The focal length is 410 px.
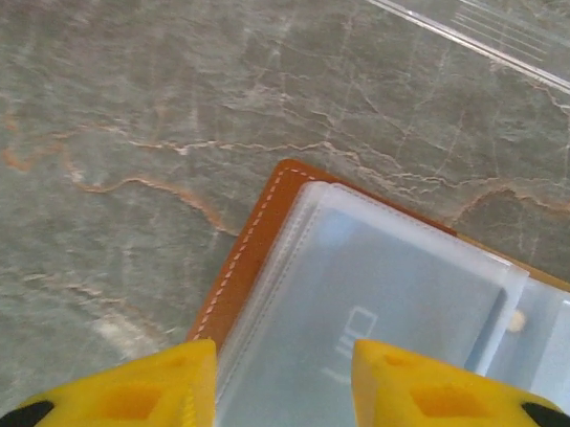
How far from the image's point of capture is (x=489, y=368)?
0.361 ft

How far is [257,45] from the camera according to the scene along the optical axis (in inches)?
5.69

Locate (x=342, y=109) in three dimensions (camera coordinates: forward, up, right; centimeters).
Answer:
(13.6, 3.5, 1.9)

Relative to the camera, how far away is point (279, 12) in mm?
146

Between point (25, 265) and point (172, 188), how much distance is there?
58mm

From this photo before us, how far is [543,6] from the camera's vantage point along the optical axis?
132 mm

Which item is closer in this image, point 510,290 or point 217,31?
point 510,290

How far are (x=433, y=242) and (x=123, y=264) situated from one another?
9.9 centimetres

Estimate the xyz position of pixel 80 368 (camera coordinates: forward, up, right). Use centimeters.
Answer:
(13.2, -5.0, -6.6)

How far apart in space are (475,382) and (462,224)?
0.205 feet

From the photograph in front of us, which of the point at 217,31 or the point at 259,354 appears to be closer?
the point at 259,354

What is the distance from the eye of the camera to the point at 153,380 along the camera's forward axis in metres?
0.07

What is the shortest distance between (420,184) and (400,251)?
0.02m

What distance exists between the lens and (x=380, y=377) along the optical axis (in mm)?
73

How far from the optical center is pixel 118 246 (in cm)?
13.8

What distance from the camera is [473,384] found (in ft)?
0.23

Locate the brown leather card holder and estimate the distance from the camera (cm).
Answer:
[246, 256], 13.0 cm
